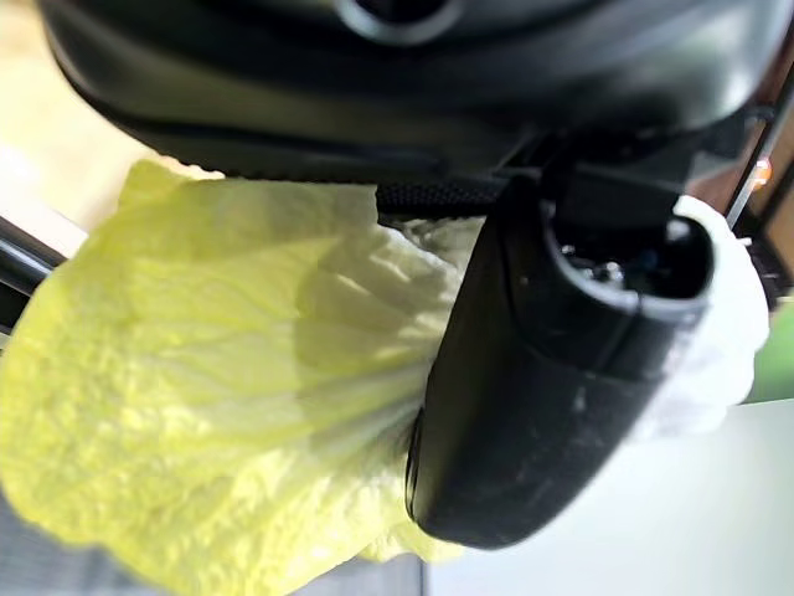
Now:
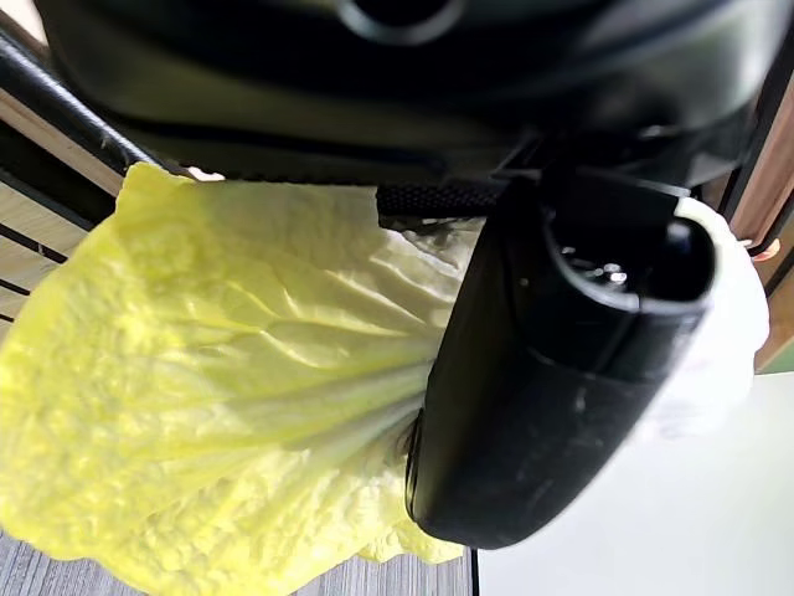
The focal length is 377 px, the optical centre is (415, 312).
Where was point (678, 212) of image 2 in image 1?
on the gripper
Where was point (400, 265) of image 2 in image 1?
moved
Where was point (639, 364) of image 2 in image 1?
on the gripper
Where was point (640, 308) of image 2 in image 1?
on the gripper
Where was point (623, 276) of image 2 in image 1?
on the gripper
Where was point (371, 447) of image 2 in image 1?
moved
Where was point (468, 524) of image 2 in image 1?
on the gripper
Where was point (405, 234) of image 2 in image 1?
on the gripper
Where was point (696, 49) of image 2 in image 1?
on the gripper
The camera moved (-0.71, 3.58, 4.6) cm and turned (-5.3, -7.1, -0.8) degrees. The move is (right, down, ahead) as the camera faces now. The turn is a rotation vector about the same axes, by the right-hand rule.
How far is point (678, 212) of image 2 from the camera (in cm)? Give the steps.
Same point in image 1: it moves with the camera, so can't triangulate
Depth: about 5.3 cm
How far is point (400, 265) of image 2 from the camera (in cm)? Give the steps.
Same point in image 1: it moved, so can't triangulate
Depth: about 9.2 cm
